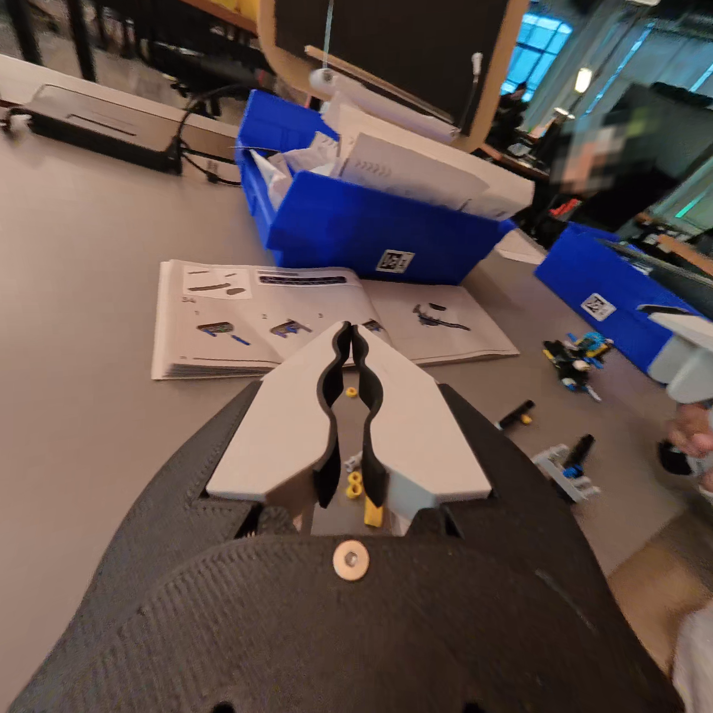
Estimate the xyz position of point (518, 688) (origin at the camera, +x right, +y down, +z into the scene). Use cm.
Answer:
(2.1, 4.2, 3.8)

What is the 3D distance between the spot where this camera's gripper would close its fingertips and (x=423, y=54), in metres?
0.436

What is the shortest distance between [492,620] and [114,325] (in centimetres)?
25.2

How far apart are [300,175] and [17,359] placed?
21.3cm

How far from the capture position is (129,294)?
0.736 ft

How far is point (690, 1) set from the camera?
4.313 meters

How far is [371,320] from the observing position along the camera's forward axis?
0.284 m

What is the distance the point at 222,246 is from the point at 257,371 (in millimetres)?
161

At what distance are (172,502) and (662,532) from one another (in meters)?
0.389

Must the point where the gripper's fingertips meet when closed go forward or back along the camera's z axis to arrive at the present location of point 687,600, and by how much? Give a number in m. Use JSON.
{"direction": "forward", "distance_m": 0.075}

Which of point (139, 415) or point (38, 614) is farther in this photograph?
point (139, 415)

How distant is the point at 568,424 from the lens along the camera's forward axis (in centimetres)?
31.4

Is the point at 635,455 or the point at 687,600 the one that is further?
the point at 635,455

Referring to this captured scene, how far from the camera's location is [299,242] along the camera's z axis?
0.935 ft

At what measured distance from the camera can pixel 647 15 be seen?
4.802 meters

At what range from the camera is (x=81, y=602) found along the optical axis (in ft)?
0.391

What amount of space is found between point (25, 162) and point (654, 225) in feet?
16.992

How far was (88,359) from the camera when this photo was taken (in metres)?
0.183

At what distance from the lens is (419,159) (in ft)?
0.830

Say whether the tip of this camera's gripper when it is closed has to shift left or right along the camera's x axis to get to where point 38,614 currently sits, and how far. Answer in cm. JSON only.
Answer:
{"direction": "left", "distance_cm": 12.2}

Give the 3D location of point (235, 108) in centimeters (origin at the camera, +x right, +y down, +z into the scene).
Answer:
(-115.4, -236.3, 285.5)

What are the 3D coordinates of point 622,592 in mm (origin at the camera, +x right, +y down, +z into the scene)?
(189, 167, 213)

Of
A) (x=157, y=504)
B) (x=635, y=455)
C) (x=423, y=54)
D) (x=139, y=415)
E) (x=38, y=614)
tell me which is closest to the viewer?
(x=157, y=504)

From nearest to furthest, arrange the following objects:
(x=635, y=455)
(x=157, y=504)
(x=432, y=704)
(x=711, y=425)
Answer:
(x=432, y=704) → (x=157, y=504) → (x=711, y=425) → (x=635, y=455)

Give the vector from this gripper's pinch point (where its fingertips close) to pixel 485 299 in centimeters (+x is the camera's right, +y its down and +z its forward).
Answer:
(19.1, -7.0, 29.0)

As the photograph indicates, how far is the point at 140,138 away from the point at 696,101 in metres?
6.854

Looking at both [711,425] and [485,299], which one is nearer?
[711,425]
